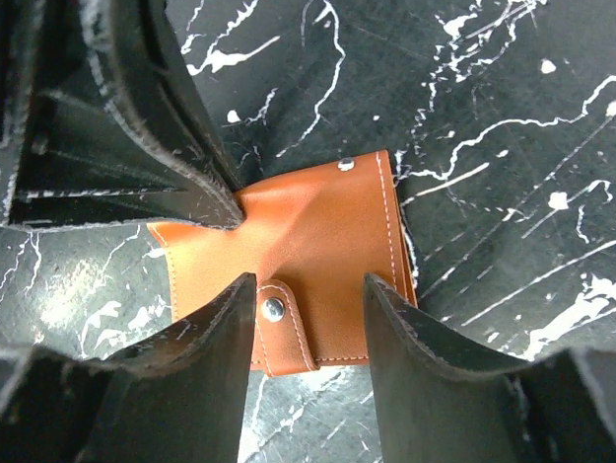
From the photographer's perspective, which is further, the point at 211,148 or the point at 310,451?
the point at 310,451

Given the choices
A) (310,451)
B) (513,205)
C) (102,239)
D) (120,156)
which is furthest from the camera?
(102,239)

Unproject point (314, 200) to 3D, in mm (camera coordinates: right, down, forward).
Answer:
(3, -12, 153)

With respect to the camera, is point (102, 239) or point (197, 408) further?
point (102, 239)

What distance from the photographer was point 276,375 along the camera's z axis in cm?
16.1

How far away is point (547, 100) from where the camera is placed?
0.138m

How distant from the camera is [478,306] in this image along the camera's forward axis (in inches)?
5.89

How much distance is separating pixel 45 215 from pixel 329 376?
12.4cm

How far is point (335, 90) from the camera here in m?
0.160

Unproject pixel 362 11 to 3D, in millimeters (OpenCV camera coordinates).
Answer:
(22, -89, 155)

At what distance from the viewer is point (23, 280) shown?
0.710ft

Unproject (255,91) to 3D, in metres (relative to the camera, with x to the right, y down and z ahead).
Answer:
(-0.023, -0.061, 0.170)

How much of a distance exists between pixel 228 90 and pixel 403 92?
3.03 inches

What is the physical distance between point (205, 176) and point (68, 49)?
0.169ft

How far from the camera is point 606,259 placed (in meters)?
0.136

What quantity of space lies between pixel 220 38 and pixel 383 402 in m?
0.161

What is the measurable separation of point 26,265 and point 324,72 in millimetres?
192

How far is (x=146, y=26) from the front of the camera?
8.9 centimetres

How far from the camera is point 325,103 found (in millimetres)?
162

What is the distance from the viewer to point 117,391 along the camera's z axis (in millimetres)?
46

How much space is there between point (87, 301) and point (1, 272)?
6.2 cm

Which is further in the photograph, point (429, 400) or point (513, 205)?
point (513, 205)

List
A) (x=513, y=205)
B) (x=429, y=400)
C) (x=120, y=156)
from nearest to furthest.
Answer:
(x=429, y=400) → (x=120, y=156) → (x=513, y=205)
